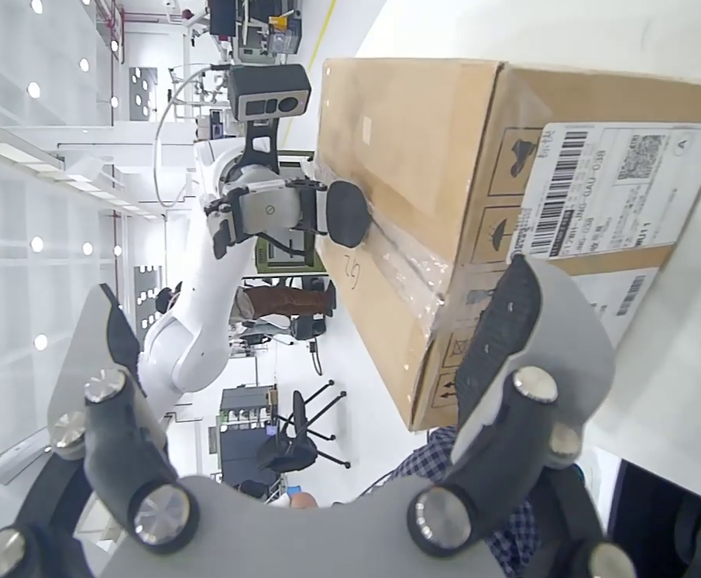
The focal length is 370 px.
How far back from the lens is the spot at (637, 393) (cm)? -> 28.0 cm
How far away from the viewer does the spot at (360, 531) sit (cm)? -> 5.8 cm
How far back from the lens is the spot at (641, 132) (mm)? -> 187 mm
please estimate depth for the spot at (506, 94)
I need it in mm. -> 155 mm
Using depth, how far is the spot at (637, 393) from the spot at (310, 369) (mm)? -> 3820 mm
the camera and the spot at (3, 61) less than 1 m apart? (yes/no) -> No
